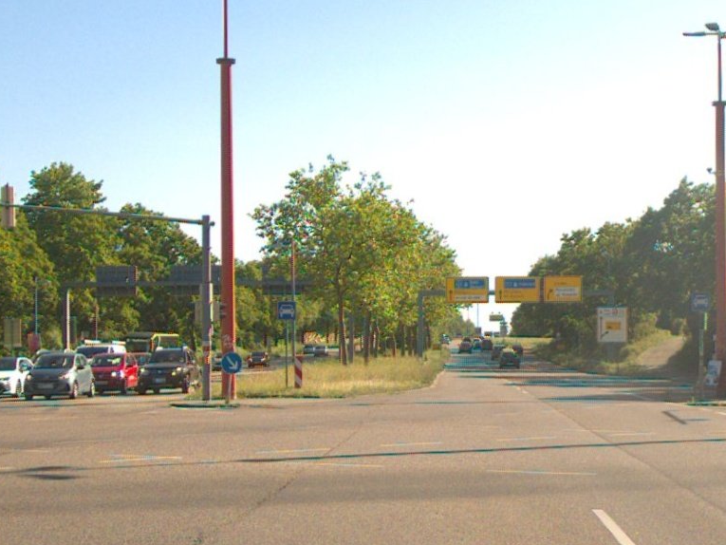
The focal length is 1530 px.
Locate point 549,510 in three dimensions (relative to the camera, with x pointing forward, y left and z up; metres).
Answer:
(15.02, -1.85, -2.24)

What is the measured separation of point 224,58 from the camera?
159 feet

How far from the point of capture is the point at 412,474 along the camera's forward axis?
762 inches

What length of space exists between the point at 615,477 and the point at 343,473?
3459mm

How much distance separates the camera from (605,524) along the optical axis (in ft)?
45.2

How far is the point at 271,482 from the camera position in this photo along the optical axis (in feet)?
59.8

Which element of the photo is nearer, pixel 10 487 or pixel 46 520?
pixel 46 520

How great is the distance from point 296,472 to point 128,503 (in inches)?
162

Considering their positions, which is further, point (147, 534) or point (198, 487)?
point (198, 487)

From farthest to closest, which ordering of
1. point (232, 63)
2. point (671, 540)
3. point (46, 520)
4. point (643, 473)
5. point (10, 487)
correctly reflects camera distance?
point (232, 63) > point (643, 473) > point (10, 487) > point (46, 520) > point (671, 540)

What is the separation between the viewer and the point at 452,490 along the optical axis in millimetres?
17104

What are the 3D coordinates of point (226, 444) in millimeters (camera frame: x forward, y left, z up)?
(25531, 2263, -2721)

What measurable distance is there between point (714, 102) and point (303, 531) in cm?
4423

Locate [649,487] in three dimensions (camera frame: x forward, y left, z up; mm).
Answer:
(17632, -3339, -2384)

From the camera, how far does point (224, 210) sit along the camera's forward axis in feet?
159

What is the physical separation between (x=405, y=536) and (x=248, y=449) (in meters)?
11.6

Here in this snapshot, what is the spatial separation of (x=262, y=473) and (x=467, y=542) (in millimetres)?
7222

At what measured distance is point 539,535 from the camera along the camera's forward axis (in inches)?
514

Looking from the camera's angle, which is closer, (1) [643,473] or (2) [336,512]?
(2) [336,512]

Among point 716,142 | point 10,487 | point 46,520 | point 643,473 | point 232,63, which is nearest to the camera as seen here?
point 46,520

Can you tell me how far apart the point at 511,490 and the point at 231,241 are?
105 ft

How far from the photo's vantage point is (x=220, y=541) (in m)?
12.7

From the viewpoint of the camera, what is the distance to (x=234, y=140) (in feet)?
160
